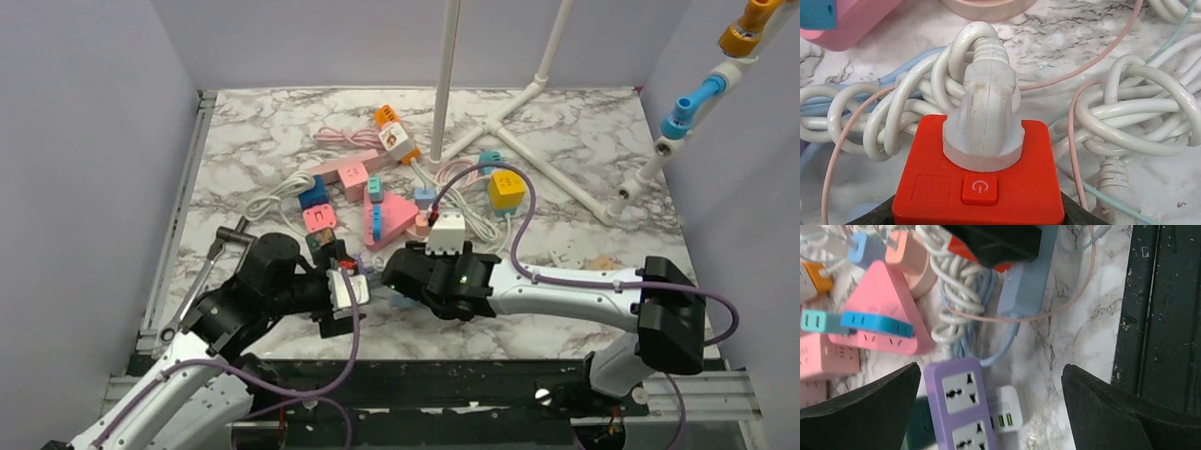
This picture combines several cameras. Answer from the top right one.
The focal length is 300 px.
[request] How far off are the gripper fingertips from the red cube socket at (980,216)?
[reply] Approximately 5 centimetres.
[request] Can you tell me the distance from the gripper's fingers to the white plug at (982,118)?
[reply] About 6 centimetres straight-line.
